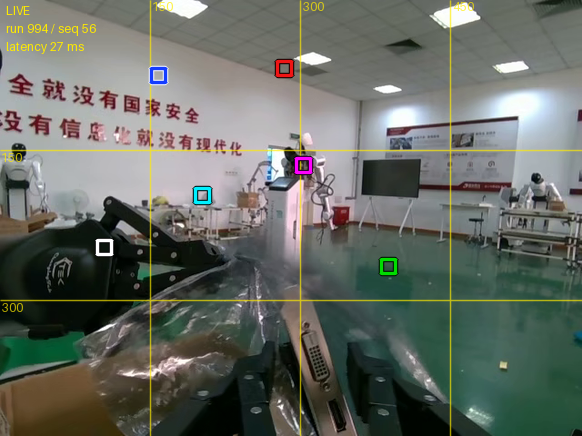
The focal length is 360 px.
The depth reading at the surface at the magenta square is 4.1 meters.
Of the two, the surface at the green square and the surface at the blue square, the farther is the surface at the blue square.
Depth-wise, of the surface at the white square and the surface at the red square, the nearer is the surface at the white square.
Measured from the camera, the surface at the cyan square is 6.4 meters away.
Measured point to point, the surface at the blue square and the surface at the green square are 4.7 meters apart.
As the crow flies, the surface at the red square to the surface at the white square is 7.0 meters.
